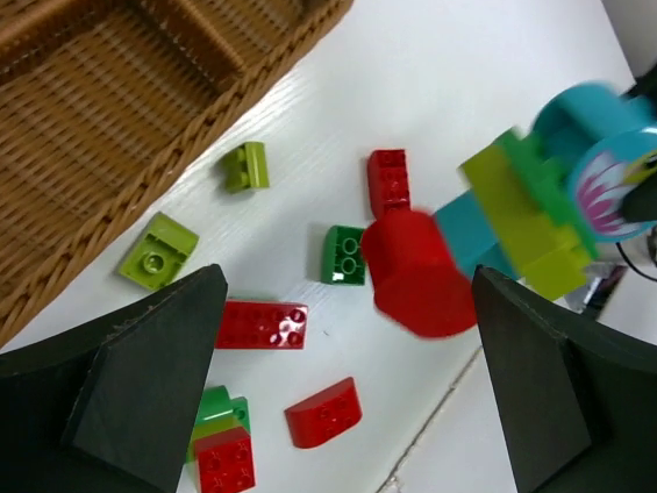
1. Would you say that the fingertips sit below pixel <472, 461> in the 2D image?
No.
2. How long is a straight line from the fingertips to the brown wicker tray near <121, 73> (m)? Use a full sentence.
The straight-line distance between the gripper tips and the brown wicker tray near <121, 73> is 0.25 m.
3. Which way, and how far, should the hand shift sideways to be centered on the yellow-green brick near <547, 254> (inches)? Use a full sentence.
Centering the tool tip on the yellow-green brick near <547, 254> calls for a sideways translation of 3 in right.
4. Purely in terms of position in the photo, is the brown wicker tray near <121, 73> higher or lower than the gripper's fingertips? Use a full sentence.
The brown wicker tray near <121, 73> is higher in the photo.
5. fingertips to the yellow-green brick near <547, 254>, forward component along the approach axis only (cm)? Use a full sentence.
Along the tool axis, the yellow-green brick near <547, 254> sits beyond the tool tip by 1 cm.
